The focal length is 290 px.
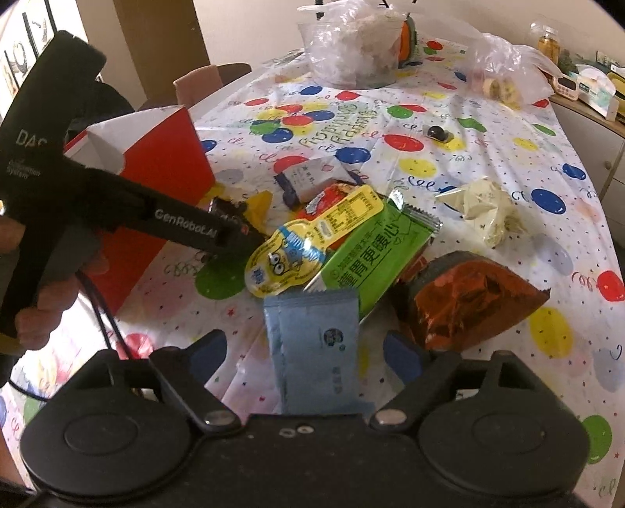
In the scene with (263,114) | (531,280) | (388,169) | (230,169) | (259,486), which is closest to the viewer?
(259,486)

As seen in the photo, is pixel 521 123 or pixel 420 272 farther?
pixel 521 123

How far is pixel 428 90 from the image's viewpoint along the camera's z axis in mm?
427

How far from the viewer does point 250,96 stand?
1.621ft

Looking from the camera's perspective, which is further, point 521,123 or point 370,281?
point 521,123

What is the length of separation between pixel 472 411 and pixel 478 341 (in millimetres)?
109

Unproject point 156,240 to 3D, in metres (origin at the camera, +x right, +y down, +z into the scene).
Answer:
(-0.147, -0.026, 0.258)

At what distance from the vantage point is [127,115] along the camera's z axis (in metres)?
0.284

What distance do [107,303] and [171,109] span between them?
0.204 metres

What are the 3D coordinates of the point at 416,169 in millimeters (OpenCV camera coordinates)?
(116, -103, 283)

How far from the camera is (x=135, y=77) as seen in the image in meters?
1.447

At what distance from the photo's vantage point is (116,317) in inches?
8.62

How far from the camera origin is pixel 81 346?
0.204 m

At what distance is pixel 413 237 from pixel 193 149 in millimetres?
232

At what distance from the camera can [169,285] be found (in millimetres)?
233

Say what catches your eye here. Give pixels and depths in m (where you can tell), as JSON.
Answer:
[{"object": "yellow cartoon packet", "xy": [289, 258], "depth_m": 0.205}, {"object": "orange foil bag", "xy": [469, 305], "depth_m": 0.131}, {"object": "green packet", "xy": [375, 258], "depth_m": 0.177}, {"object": "sideboard", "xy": [586, 129]}, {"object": "light blue packet", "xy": [313, 344]}]

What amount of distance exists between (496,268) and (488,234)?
67mm

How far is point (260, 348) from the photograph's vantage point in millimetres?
187
